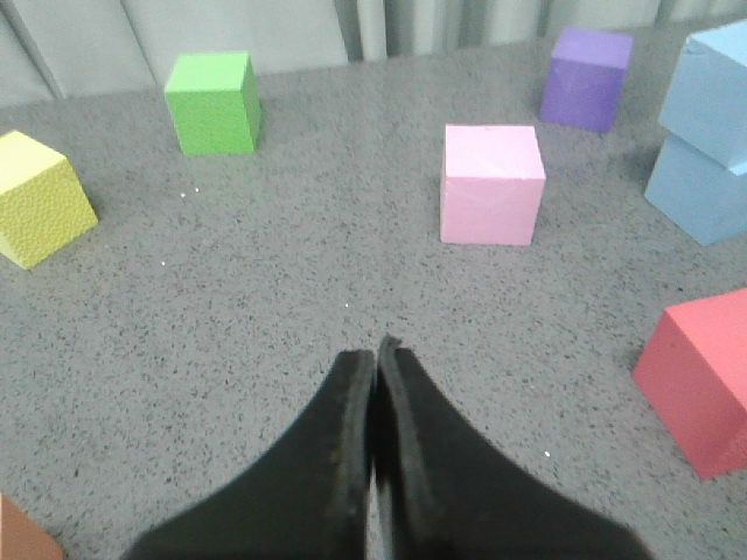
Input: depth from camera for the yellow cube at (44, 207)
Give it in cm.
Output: 39.0 cm
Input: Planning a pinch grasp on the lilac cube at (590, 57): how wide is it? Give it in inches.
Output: 2.3 in
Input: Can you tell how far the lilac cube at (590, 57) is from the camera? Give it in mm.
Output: 468 mm
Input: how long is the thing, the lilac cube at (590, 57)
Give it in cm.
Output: 8.2 cm
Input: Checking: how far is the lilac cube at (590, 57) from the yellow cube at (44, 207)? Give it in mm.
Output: 425 mm
